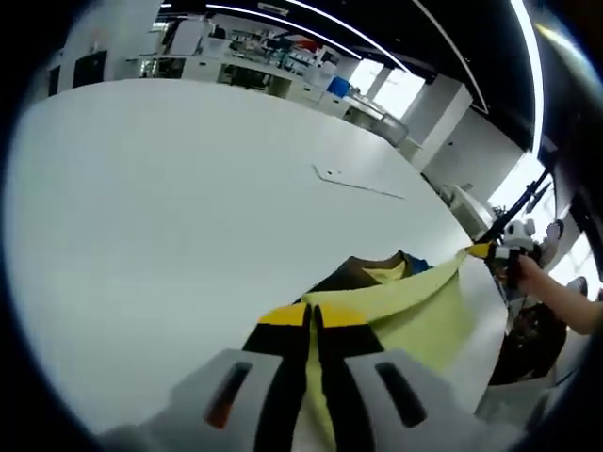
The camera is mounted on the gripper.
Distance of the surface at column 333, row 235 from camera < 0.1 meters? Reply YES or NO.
NO
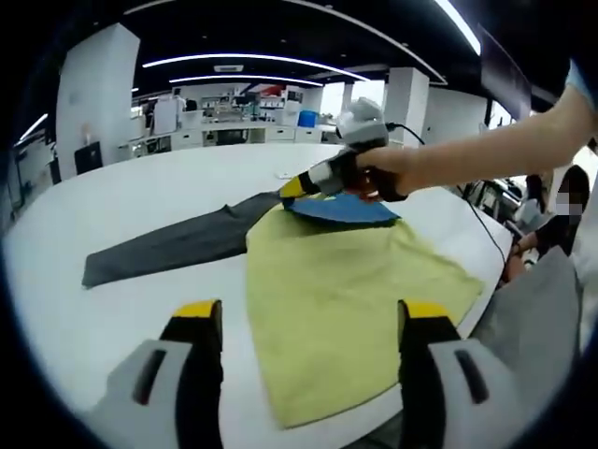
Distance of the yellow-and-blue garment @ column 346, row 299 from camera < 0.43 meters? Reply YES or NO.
YES
